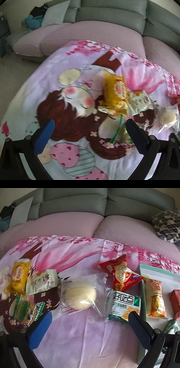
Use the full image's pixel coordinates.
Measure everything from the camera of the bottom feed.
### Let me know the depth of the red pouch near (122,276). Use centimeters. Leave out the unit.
17.2

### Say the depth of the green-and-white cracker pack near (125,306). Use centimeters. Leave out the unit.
14.6

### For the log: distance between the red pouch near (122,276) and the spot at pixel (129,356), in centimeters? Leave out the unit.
15.7

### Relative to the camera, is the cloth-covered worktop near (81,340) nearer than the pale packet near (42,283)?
Yep

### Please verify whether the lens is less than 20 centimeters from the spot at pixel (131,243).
Nope

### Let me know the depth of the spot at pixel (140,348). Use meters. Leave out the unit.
0.109

